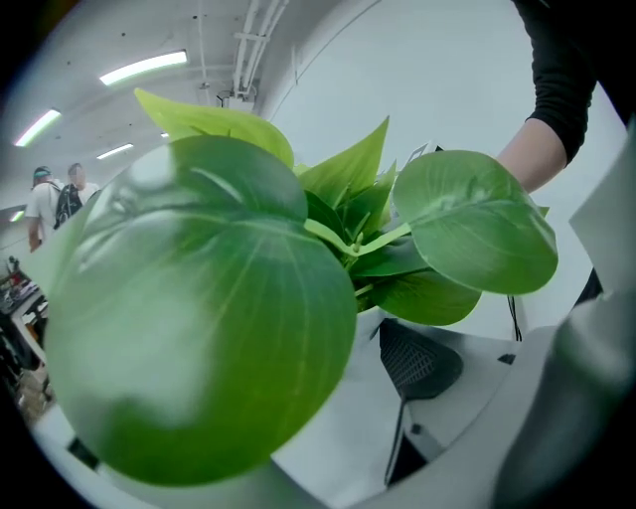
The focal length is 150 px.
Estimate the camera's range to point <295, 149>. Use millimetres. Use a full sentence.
Point <295, 149> lies at roughly 1395 millimetres from the camera.
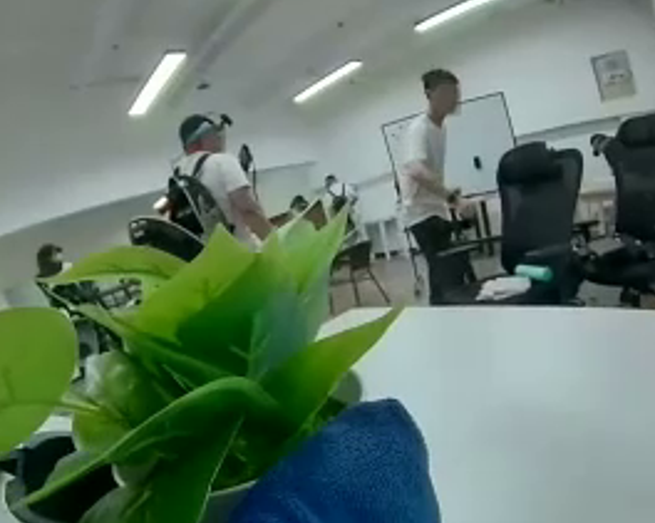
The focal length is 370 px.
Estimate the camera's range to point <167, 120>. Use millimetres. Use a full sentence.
Point <167, 120> lies at roughly 4971 millimetres from the camera.
